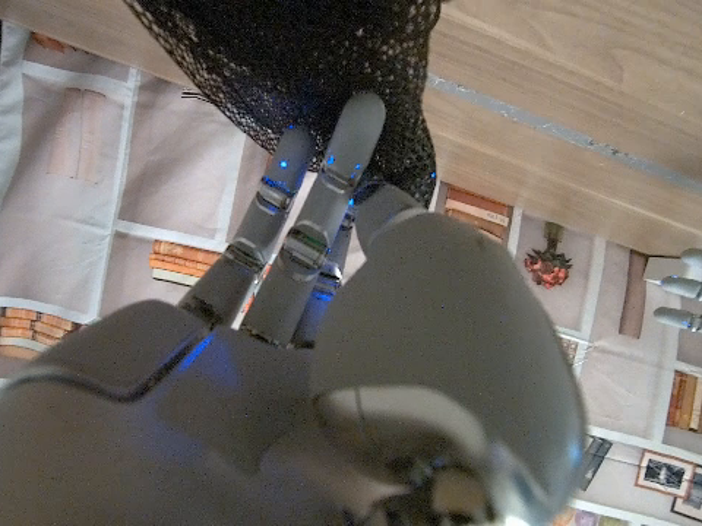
Prompt: closest to cam between the point at (126, 174) and the point at (603, 418)?
(A) the point at (126, 174)
(B) the point at (603, 418)
Response: (A) the point at (126, 174)

Prompt: How far does the camera sit from the point at (27, 100)?
(A) 478 millimeters
(B) 221 millimeters
(C) 1034 millimeters
(D) 2239 millimeters
Response: (A) 478 millimeters

Prompt: Compute the depth difference, the point at (670, 482) minus the point at (585, 50).
(A) 288 millimeters
(B) 115 millimeters
(C) 457 millimeters
(D) 182 millimeters
Response: (C) 457 millimeters

Prompt: Say the depth of the point at (467, 142).
(A) 419 millimeters
(B) 871 millimeters
Response: (A) 419 millimeters

Prompt: How far does the camera sit from the point at (25, 32)?
(A) 290 millimeters
(B) 467 millimeters
(C) 752 millimeters
(D) 180 millimeters
Response: (B) 467 millimeters

Prompt: I want to know how far the point at (603, 418) is from the point at (670, 482).
(A) 396 millimeters
(B) 95 millimeters
(C) 194 millimeters
(D) 807 millimeters
Response: (C) 194 millimeters

